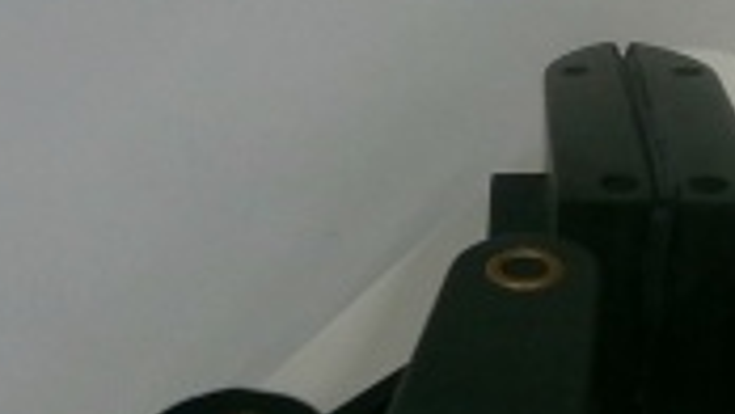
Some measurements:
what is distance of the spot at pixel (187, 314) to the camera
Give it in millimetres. approximately 147 millimetres
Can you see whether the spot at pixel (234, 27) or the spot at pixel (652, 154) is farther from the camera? the spot at pixel (234, 27)
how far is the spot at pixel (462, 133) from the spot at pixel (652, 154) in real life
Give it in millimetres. approximately 62 millimetres
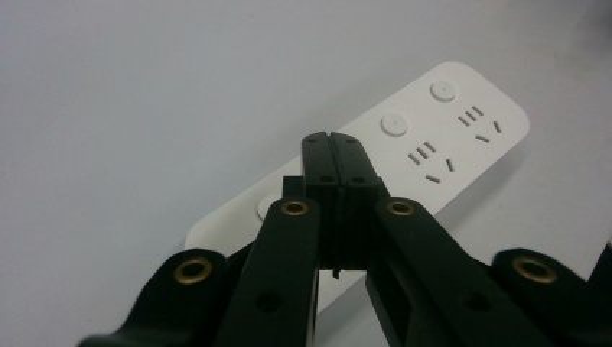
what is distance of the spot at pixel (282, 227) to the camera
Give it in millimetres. approximately 70 millimetres
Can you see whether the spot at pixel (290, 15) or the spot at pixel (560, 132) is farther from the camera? the spot at pixel (290, 15)
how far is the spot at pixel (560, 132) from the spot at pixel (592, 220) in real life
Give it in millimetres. approximately 65 millimetres
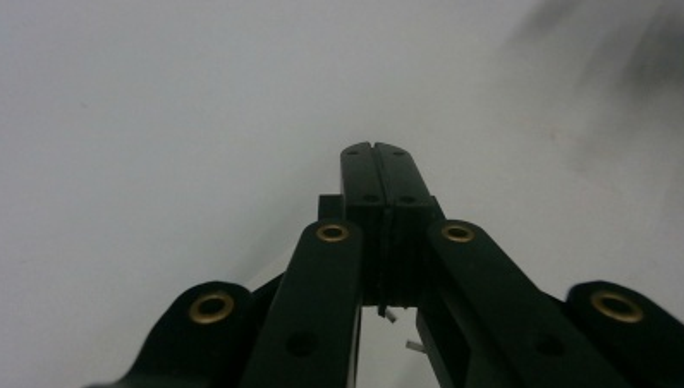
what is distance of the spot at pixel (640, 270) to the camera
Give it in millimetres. approximately 166 millimetres
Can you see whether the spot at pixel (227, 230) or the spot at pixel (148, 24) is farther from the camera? the spot at pixel (148, 24)
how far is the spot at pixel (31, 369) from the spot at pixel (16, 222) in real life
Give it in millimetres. approximately 63 millimetres
